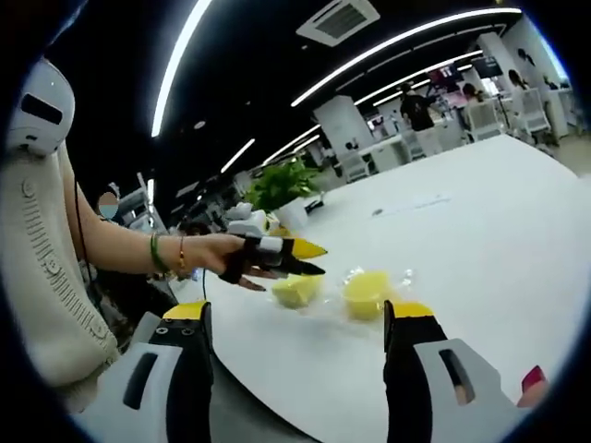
Question: Compute the depth of pixel (x=214, y=207) in camera coordinates. Answer in cm.
Answer: 513.0 cm

Question: how about the square block located at (x=295, y=292), is it farther than 17 cm from the camera
Answer: yes

Question: What's the z-distance of the potted plant located at (x=282, y=185) from the camera in cm?
Answer: 88.0 cm

Question: closest to cam between the round block located at (x=366, y=293) and pixel (x=255, y=346)?
Answer: the round block located at (x=366, y=293)

Question: What's the depth to pixel (x=370, y=185) in cm?
Answer: 96.6 cm

Question: Let me know how far beyond pixel (x=210, y=281) pixel (x=211, y=202) sits along the viewing direction. Answer in cm.
Answer: 426.6 cm

Question: What distance separates pixel (x=464, y=204) from the camera in cm?
Answer: 34.6 cm

Question: From the camera's point of view, is pixel (x=174, y=125) more than 200 cm away?
Answer: yes

